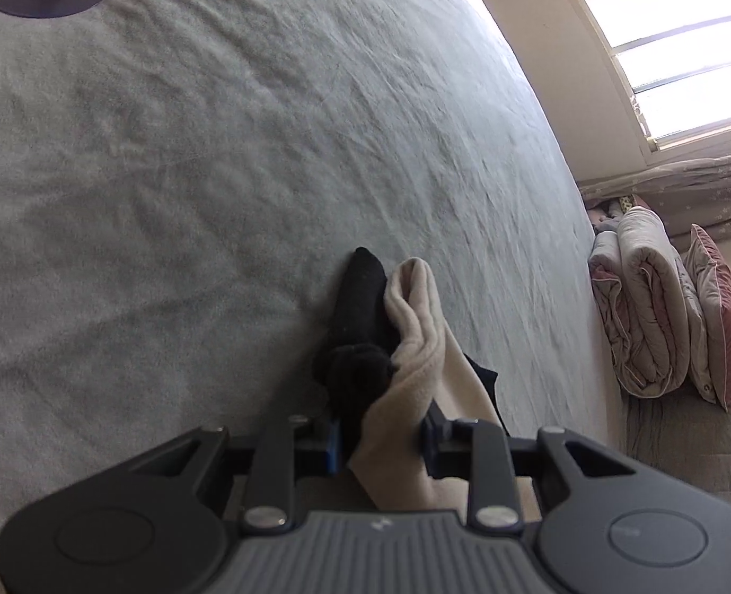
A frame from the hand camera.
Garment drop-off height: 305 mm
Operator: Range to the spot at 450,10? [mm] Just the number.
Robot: 671
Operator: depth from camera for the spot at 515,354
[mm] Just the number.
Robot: 403
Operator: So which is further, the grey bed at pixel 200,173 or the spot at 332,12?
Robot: spot at 332,12
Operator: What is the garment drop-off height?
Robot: The garment drop-off height is 305 mm.
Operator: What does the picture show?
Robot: A gripper holds a bunched beige and black piece of fabric over a wide grey cloth-covered surface, with folded bedding and a window at the right.
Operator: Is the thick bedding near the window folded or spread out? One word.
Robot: Folded
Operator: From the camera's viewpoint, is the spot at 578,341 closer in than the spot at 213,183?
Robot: no
